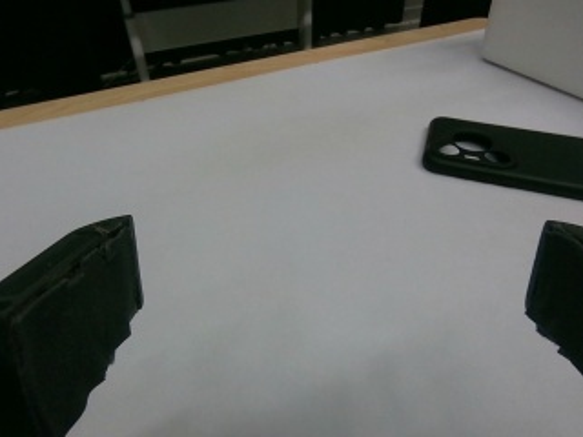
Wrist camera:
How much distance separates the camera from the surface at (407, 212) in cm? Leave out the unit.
25.8
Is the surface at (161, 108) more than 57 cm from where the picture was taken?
nope
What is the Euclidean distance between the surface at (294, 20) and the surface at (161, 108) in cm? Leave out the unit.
164.8
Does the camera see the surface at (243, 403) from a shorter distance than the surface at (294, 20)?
yep
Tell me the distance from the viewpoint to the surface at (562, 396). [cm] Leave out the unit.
16.6
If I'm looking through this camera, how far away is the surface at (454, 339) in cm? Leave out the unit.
18.7
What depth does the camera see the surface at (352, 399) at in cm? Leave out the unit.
16.7
